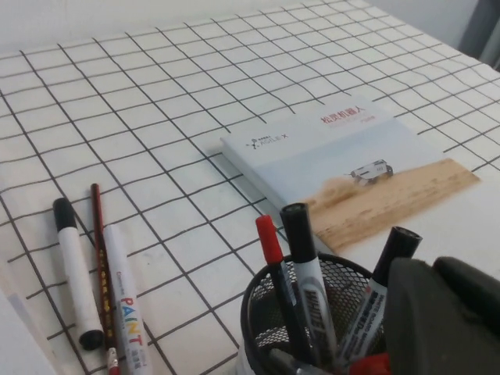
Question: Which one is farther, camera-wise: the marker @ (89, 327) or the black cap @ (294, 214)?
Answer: marker

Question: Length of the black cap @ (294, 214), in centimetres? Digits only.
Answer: 3.3

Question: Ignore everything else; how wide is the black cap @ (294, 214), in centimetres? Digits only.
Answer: 1.4

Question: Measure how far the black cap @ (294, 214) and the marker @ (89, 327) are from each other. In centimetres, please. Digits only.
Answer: 16.3

